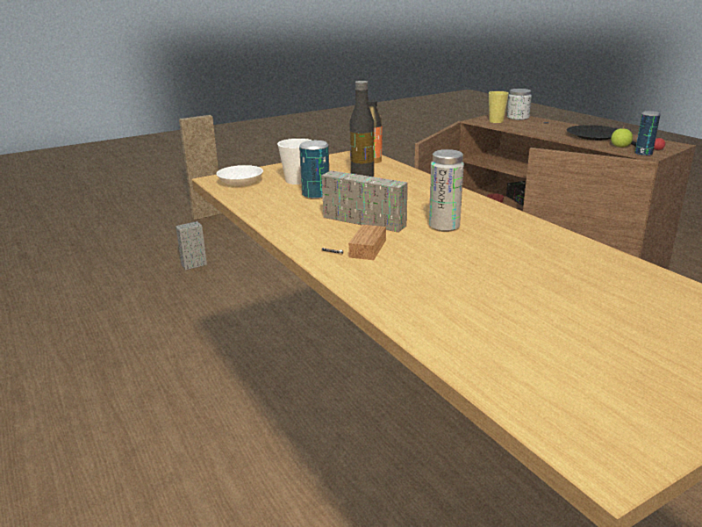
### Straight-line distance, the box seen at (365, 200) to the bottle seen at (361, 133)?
Roughly 0.32 m in a straight line.

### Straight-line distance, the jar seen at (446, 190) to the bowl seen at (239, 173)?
Roughly 0.61 m in a straight line.

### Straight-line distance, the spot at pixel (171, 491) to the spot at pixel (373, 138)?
Roughly 1.14 m in a straight line.

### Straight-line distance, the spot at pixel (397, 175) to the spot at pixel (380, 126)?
Roughly 0.16 m in a straight line.

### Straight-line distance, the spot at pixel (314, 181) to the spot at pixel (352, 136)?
Roughly 0.19 m in a straight line.

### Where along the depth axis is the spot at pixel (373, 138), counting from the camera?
1.53 m or so.

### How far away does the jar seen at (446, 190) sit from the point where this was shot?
Roughly 1.19 m.

